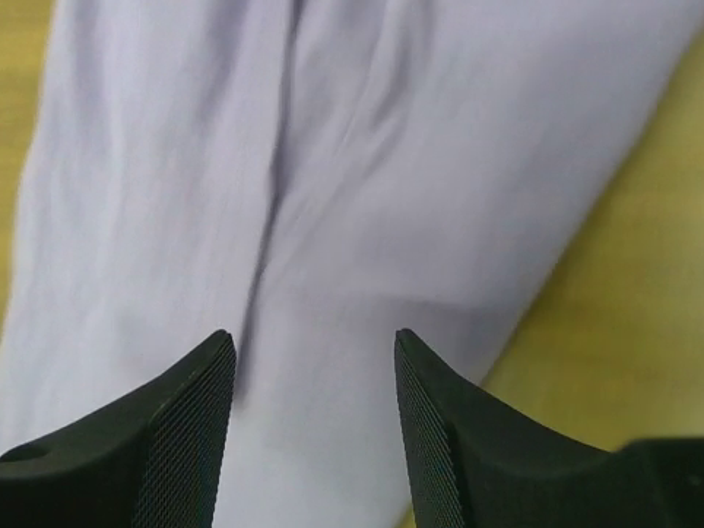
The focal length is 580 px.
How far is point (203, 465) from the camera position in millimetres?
112

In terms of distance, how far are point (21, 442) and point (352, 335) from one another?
0.685 ft

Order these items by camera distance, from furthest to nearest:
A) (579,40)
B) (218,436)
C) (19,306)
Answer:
(19,306), (579,40), (218,436)

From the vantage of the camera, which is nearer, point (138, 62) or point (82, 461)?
point (82, 461)

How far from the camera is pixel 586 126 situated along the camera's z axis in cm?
16.3

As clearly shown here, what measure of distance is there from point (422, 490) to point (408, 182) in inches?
4.23

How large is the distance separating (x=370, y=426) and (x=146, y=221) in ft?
0.41

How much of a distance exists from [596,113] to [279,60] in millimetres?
105

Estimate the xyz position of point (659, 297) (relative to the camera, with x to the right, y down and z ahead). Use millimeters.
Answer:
(85, 9, 161)

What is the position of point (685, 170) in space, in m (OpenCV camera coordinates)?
(0.088, -0.025, 0.154)

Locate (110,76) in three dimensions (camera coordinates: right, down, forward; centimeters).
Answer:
(-10.1, -7.8, 23.7)

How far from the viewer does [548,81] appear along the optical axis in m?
0.17

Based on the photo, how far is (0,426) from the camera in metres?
0.30

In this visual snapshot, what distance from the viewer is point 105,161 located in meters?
0.25

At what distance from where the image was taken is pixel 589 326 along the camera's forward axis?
6.70 inches

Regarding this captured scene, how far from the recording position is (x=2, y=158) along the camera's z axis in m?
0.28

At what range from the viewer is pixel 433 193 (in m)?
0.18

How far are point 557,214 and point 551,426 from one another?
6.5 centimetres

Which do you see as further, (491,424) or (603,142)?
(603,142)

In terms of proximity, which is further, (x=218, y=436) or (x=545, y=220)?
(x=545, y=220)

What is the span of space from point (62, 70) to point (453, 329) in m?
0.20

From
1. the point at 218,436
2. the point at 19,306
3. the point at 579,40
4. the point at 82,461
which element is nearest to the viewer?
the point at 82,461

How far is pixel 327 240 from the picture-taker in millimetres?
204
